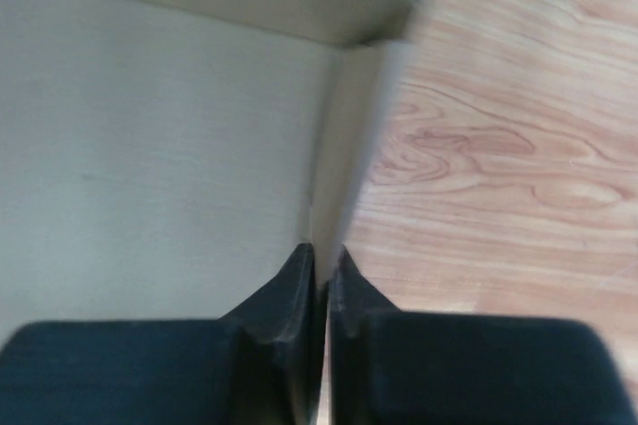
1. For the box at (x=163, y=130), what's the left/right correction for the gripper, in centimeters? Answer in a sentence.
For the fingers to line up with the box, the hand should shift 5.3 cm left.
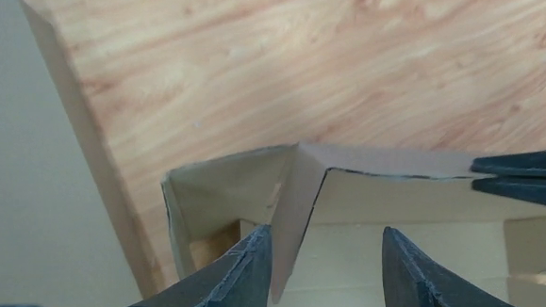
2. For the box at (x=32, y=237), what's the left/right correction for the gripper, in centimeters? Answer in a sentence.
For the fingers to line up with the box at (x=32, y=237), the hand should shift 19.6 cm left.
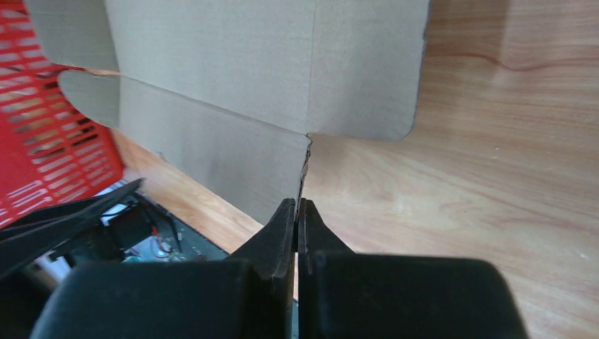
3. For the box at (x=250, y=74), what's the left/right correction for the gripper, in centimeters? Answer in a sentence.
For the fingers to line up with the box at (x=250, y=74), the hand should shift 2.2 cm left.
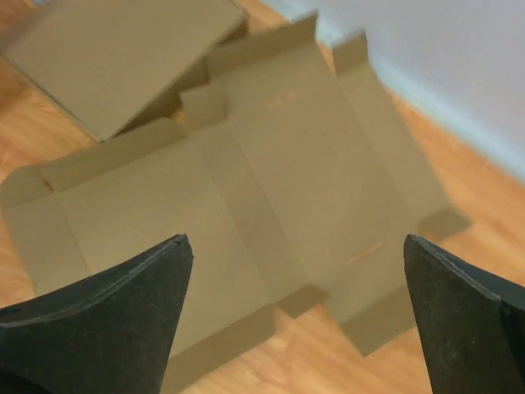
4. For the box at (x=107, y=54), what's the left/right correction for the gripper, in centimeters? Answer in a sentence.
For the fingers to line up with the box at (x=107, y=54), the hand should shift 23.0 cm left.
